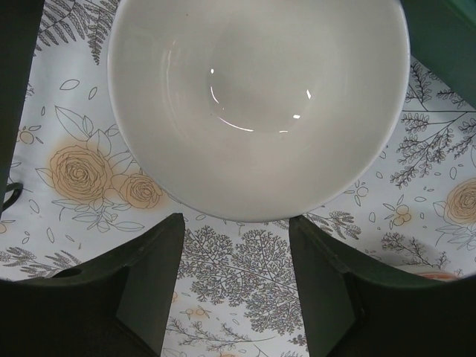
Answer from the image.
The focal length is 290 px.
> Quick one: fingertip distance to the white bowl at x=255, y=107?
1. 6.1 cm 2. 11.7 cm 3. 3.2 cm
1
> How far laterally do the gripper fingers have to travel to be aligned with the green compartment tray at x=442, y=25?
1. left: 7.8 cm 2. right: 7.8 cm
2
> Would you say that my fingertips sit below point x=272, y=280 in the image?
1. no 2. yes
1
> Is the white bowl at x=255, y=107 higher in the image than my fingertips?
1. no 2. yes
2
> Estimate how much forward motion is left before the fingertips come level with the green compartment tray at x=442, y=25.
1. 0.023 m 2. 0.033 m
2
